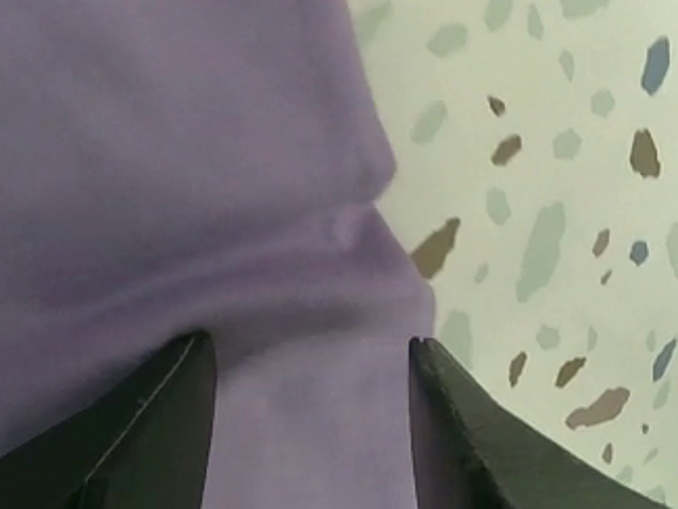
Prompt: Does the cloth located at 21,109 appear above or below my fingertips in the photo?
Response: above

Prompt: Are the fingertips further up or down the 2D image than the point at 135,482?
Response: up

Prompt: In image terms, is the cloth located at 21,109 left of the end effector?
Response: yes

